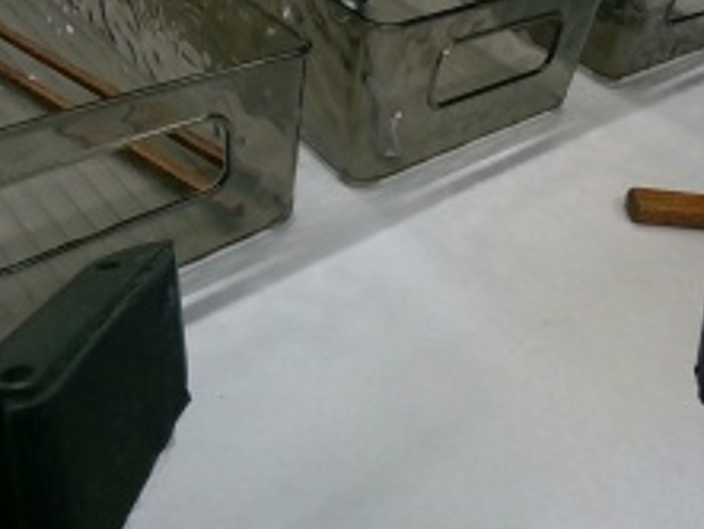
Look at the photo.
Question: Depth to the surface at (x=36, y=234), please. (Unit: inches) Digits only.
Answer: 10.1

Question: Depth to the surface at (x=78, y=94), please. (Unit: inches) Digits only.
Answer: 12.7

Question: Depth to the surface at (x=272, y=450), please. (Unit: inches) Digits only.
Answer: 8.1

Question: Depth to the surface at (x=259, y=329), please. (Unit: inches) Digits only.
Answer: 9.4

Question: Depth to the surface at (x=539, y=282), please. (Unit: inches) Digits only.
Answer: 10.6

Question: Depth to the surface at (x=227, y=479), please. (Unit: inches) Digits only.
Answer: 7.8

